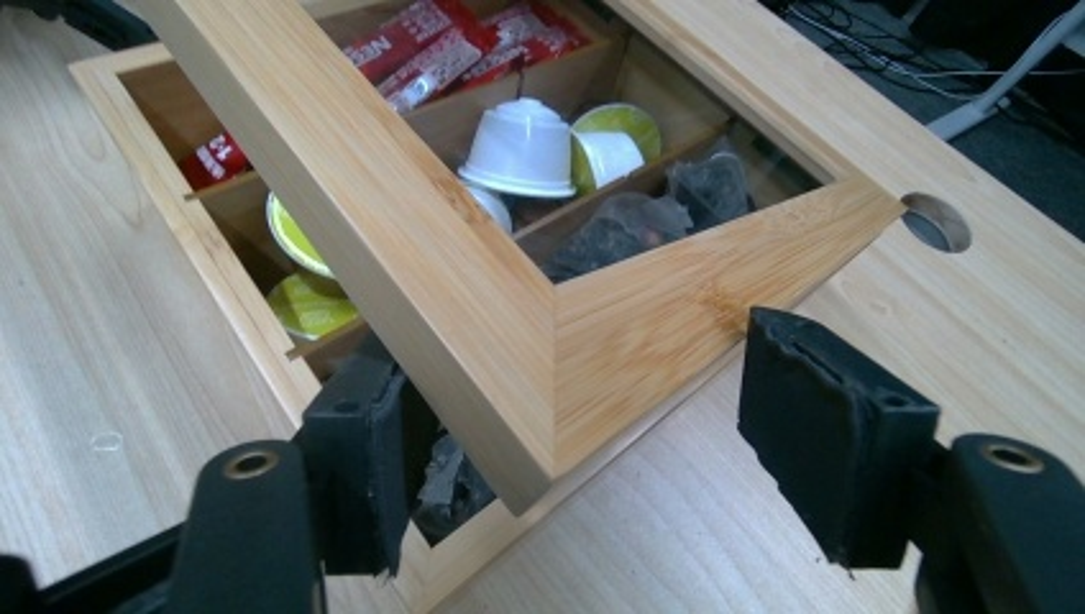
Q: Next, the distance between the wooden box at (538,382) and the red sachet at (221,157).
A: 8.2 inches
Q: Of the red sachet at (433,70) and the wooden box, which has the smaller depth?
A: The wooden box
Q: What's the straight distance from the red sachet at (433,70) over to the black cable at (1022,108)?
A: 81.5 inches
